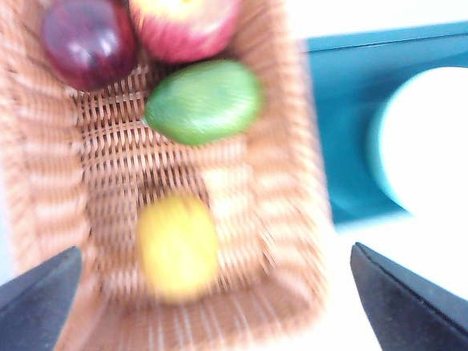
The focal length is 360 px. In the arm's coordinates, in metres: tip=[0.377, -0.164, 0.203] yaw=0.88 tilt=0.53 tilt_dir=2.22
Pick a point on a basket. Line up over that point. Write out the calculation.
Basket: at (242, 243)
Where the gripper would land: (196, 240)
Error right in the image ≈ 0.041 m
Error up in the image ≈ -0.005 m
Image right, in the arm's axes = (cos(yaw), sin(yaw)) = (cos(0.88), sin(0.88)) = (0.637, 0.771)
Image up, in the arm's axes = (-sin(yaw), cos(yaw)) = (-0.771, 0.637)
Move = error right * image right + error up * image up = 0.041 * (0.637, 0.771) + (-0.005) * (-0.771, 0.637) = (0.030, 0.028) m
Target = tip + move = (0.377, -0.164) + (0.030, 0.028) = (0.407, -0.136) m
Distance to move = sqrt(0.030^2 + 0.028^2) = 0.041 m
Lined up before moving (within 0.02 m)? 0.041 >= 0.02, so no
